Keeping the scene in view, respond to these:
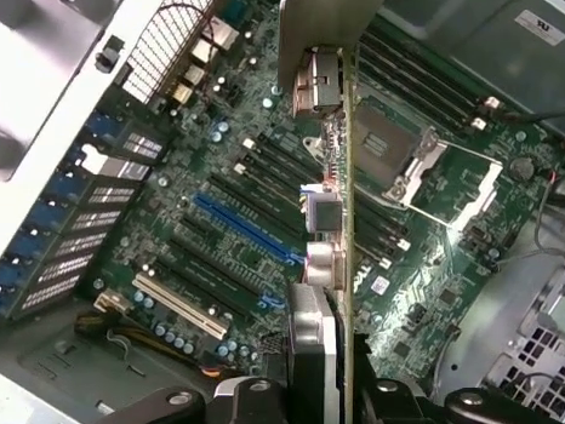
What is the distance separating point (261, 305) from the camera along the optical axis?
1.286 feet

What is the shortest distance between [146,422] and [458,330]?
1.143 feet

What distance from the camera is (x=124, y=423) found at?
91 mm

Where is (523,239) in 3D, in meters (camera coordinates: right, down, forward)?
(0.207, 0.023, 0.407)

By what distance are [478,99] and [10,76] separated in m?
0.397

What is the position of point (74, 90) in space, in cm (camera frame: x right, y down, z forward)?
(-10.7, -6.3, 24.4)

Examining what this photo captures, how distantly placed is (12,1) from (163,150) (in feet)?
0.565

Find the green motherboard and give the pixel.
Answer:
(264,179)

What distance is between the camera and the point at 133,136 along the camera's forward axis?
30.7 cm

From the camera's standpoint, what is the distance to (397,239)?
1.295 feet

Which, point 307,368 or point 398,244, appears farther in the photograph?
point 398,244

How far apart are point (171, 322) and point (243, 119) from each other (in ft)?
0.590

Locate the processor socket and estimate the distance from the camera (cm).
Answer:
(415, 154), 39.5 cm

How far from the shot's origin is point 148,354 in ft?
1.238

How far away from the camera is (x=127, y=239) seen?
0.396 m

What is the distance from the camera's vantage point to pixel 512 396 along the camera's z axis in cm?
39.0

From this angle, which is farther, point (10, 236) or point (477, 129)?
point (477, 129)

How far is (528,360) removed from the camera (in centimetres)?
39.8

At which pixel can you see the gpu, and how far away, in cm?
(342, 264), 13.3 cm

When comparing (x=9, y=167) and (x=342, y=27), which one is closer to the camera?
(x=342, y=27)
